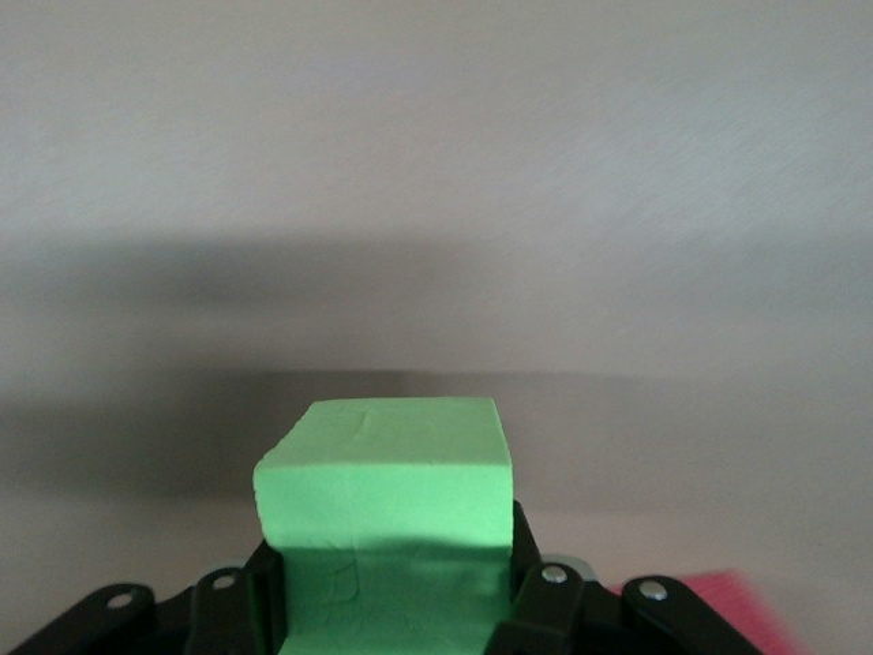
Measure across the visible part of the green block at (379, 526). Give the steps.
True size ≈ 5.9 cm
Edges: (262, 526), (512, 526)
Size in the image = 512 − 262 = 250 px
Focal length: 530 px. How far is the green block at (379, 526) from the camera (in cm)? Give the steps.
Distance = focal length × true size ÷ size in the image = 530 × 5.9 ÷ 250 = 12.5 cm
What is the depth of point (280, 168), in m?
0.216
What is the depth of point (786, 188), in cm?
21.0
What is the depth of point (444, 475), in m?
0.120
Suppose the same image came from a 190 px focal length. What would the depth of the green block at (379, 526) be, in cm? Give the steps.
Distance = focal length × true size ÷ size in the image = 190 × 5.9 ÷ 250 = 4.5 cm
